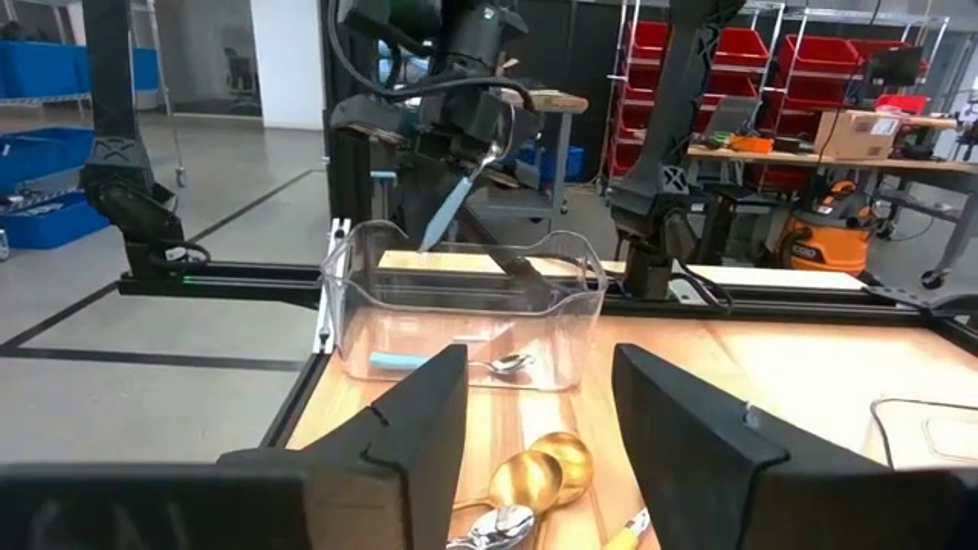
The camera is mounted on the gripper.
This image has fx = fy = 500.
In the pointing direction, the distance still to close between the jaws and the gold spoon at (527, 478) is 166 millimetres.
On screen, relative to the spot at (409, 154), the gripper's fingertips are lower.
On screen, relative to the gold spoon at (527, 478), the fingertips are higher.
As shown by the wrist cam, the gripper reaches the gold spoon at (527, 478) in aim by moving down.
